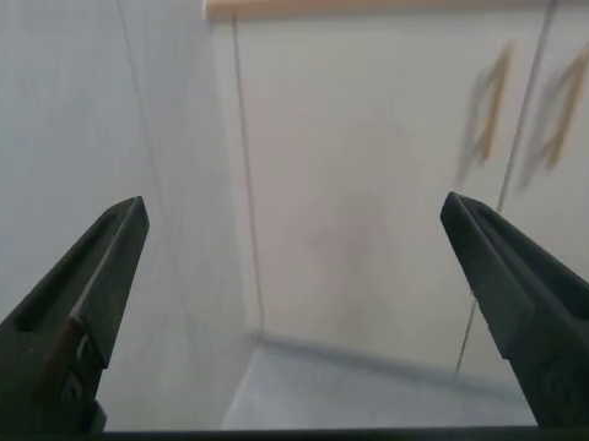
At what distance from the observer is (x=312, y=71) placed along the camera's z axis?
598 millimetres

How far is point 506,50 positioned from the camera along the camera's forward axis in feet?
1.728

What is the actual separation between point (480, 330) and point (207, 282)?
1.642ft

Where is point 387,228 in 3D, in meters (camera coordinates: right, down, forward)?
(0.155, 0.014, 0.696)

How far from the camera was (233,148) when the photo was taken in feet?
2.258

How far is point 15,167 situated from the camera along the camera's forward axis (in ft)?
1.102

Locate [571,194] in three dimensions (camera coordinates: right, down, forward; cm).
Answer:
(39.0, -3.7, 59.7)

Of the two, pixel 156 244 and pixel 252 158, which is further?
pixel 252 158

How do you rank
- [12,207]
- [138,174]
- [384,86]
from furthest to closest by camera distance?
1. [384,86]
2. [138,174]
3. [12,207]

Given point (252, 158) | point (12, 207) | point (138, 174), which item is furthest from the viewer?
point (252, 158)

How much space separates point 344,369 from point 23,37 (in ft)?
2.899

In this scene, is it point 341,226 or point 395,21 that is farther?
point 341,226

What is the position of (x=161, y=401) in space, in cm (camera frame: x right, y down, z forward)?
(-20.0, 27.0, 58.5)

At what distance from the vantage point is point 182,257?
23.42 inches

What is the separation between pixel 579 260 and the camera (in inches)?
25.25

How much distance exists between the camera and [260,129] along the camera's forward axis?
66.3 cm

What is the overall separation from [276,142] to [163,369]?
1.297ft

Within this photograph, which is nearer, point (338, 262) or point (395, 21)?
point (395, 21)

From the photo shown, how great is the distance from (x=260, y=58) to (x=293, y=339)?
0.592 meters

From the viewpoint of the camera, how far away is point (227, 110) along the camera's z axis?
2.149ft

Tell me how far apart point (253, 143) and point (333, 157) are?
0.136 metres

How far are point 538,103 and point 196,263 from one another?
1.746 feet

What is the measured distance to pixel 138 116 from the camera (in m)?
0.471
